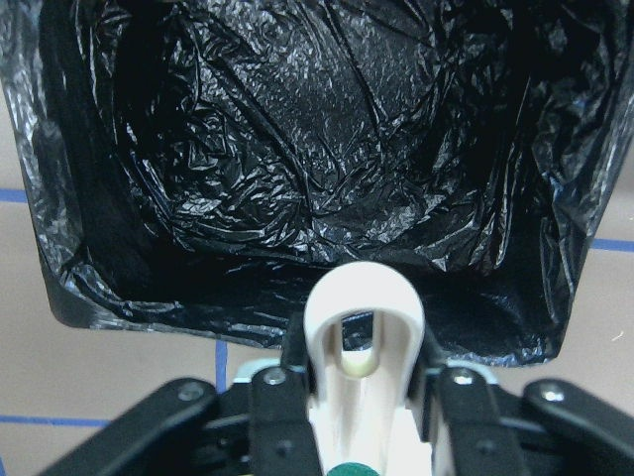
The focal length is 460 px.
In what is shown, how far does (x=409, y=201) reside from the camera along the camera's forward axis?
372 mm

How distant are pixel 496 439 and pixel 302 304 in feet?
0.755

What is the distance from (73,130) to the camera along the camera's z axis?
0.253 metres

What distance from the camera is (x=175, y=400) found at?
0.326 ft

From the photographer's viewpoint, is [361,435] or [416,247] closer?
[361,435]

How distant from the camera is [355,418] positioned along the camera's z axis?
155 mm

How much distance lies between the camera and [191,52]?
0.333 m

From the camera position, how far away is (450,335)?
0.305m

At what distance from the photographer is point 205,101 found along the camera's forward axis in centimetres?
34.7

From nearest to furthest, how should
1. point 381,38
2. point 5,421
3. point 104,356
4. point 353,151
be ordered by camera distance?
point 381,38, point 353,151, point 104,356, point 5,421

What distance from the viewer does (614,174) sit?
0.277 m

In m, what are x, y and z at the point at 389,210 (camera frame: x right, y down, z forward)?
(0.056, -0.021, 0.374)

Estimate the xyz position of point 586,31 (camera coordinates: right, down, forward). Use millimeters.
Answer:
(160, -124, 275)

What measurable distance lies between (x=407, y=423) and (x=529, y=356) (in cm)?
18.4

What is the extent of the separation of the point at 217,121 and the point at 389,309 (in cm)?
27.1

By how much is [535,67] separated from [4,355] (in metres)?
0.494

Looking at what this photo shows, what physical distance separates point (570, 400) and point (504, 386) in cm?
37.0

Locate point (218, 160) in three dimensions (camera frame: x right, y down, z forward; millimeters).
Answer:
(-81, -60, 360)

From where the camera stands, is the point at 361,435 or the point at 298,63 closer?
the point at 361,435

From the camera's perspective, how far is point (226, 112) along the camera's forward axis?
1.147ft

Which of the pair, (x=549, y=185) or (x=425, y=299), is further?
(x=425, y=299)

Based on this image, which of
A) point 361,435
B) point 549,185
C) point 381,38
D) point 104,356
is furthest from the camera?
point 104,356

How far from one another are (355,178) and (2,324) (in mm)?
332
